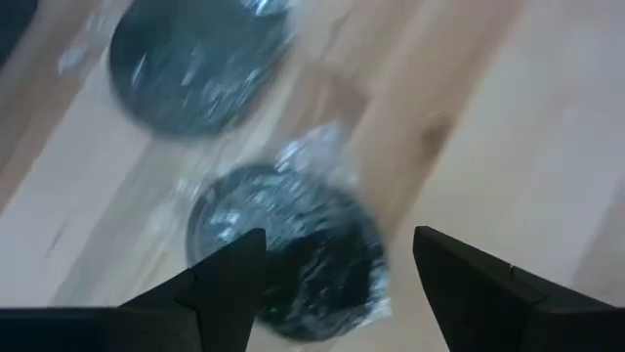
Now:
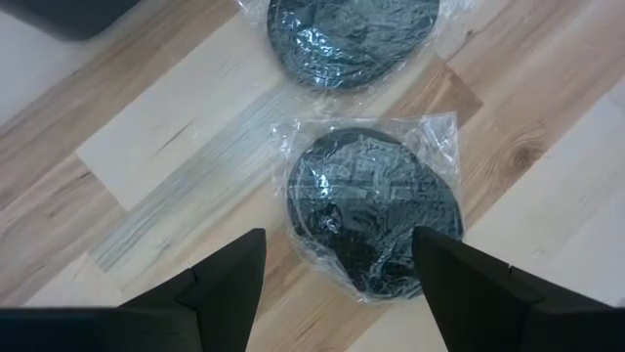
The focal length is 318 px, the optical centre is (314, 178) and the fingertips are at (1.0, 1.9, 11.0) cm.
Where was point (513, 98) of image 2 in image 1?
[403, 78]
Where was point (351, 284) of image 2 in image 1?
[277, 338]
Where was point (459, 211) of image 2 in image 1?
[374, 224]
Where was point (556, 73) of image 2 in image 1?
[442, 37]
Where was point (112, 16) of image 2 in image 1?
out of view
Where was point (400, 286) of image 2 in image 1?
[333, 325]
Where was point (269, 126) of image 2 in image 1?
[152, 194]
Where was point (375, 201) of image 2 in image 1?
[279, 242]
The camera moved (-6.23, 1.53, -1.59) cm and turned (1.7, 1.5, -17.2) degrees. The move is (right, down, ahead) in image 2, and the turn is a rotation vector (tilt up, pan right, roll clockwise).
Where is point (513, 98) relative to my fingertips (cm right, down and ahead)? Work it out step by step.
Same point in image 1: (403, 78)
Lens distortion: small
Corrected for the turn = (403, 78) rotated by (-1.7, -1.5, 17.2) degrees = (417, 118)
Parallax in x = 417 - 513 = -96 px
Pixels from centre = 417 - 314 = 103 px
Depth = (focal length · move right - pixels from centre · move ahead) / parallax = (318 · (-6.23) - 103 · (-1.59)) / (-96) = (-1981.14 - (-163.77)) / (-96) = -1817.37 / (-96) = 18.9 cm
Right of the camera ≈ 11.9 cm
Down from the camera ≈ -4.9 cm
Offset = (right, down, depth) - fingertips = (11.9, -4.9, 18.9) - (1.0, 1.9, 11.0) = (10.9, -6.8, 7.9) cm
Between the fingers? no
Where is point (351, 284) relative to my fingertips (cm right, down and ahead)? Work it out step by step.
Same point in image 1: (277, 338)
Lens distortion: small
Corrected for the turn = (277, 338) rotated by (-1.7, -1.5, 17.2) degrees = (220, 331)
Parallax in x = 220 - 351 = -131 px
Pixels from centre = 220 - 314 = -94 px
Depth = (focal length · move right - pixels from centre · move ahead) / parallax = (318 · (-6.23) - (-94) · (-1.59)) / (-131) = (-1981.14 - 149.46) / (-131) = -2130.6 / (-131) = 16.3 cm
Right of the camera = (x - centre x) · depth / focal length = (351 - 314) · 16.3 / 318 = 1.9 cm
Down from the camera = (y - centre y) · depth / focal length = (284 - 178) · 16.3 / 318 = 5.4 cm
Offset = (right, down, depth) - fingertips = (1.9, 5.4, 16.3) - (1.0, 1.9, 11.0) = (0.9, 3.5, 5.3) cm
Between the fingers? no
